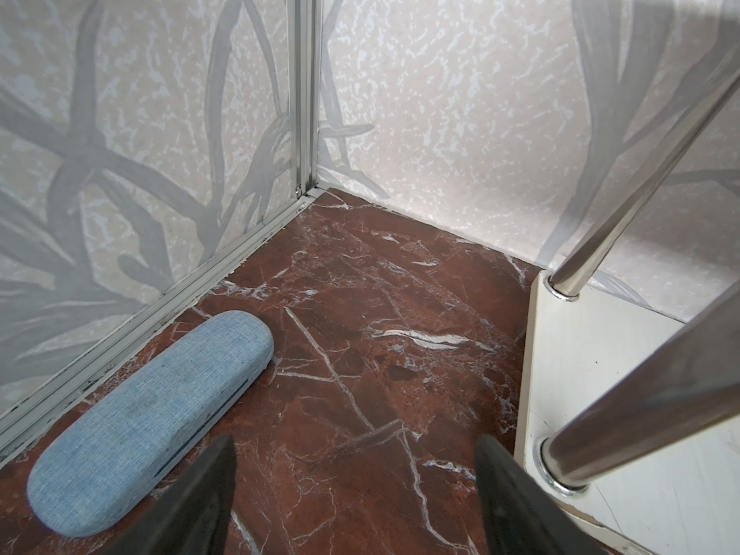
Question: Is the spot at pixel 588,447 or is the spot at pixel 298,101 the farther one from the camera? Answer in JSON.
Answer: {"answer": "spot at pixel 298,101"}

Question: How far is the spot at pixel 660,428 from me, looking through this camera? (Unit: cm) Answer in JSON.
Answer: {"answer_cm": 12.9}

Question: Which one is closer to the lens, the spot at pixel 166,401 or the spot at pixel 17,375, in this image? Answer in JSON.
Answer: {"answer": "spot at pixel 166,401"}

Question: distance camera the spot at pixel 205,293
(Unit: cm) Answer in JSON.
Answer: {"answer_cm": 31.6}

Question: How far does the spot at pixel 254,109 lie from the point of view of this shot? (Unit: cm) Answer in JSON.
Answer: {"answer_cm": 39.7}

Question: The spot at pixel 205,293 from the spot at pixel 254,109, distance? (Unit: cm) Answer in JSON.
Answer: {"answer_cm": 23.3}

